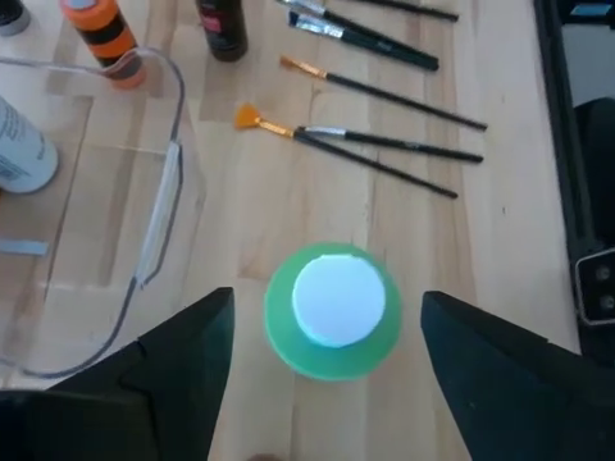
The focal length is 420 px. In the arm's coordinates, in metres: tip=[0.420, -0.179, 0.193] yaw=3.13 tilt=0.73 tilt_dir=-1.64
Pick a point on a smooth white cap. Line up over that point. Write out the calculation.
Smooth white cap: pixel (337, 296)
Spot straight below the gripper: (325, 315)
Gap right in the image ≈ 0.004 m
Gap up in the image ≈ 0.006 m
Image right, in the arm's axes = (cos(yaw), sin(yaw)) = (cos(3.13), sin(3.13)) = (-1.000, 0.012)
Image up, in the arm's axes = (-sin(yaw), cos(yaw)) = (-0.012, -1.000)
Move = gap right * image right + gap up * image up = 0.004 * (-1.000, 0.012) + 0.006 * (-0.012, -1.000) = (-0.004, -0.006) m
New position = tip + move = (0.420, -0.179) + (-0.004, -0.006) = (0.416, -0.185) m
Length of the move = sqrt((-0.004)^2 + (-0.006)^2) = 0.007 m
Lined up already (within 0.02 m)? 0.007 < 0.02, so yes
